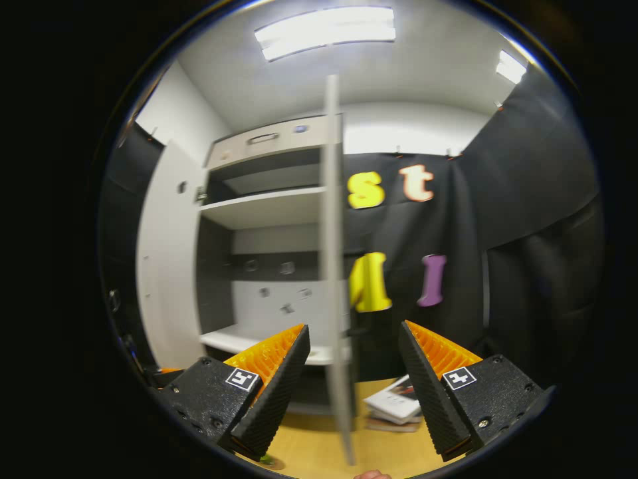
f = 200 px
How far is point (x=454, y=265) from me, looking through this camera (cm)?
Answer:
Estimated at 81.6 cm.
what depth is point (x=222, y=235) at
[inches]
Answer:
Around 30.9 in.
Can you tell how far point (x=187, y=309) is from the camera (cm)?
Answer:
Close to 50.1 cm.
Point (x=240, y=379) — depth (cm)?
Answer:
Close to 6.3 cm.
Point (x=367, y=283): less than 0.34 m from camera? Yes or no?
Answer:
no
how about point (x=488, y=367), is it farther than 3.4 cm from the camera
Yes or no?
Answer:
yes
